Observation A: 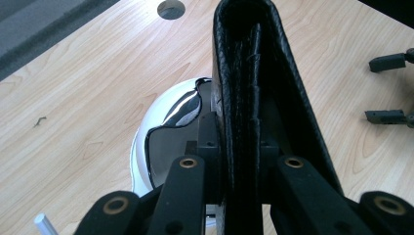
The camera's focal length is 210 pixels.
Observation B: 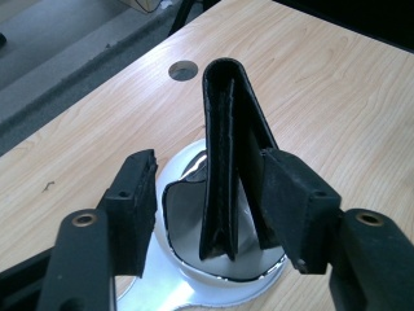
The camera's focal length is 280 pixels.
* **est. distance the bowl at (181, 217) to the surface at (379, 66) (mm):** 404
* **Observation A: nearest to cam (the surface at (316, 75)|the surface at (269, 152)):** surface at (269, 152)
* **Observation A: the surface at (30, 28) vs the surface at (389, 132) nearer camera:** surface at (389, 132)
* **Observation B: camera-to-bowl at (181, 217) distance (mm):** 222
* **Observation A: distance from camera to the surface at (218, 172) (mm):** 83
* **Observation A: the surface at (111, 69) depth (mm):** 323
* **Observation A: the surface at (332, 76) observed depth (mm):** 326
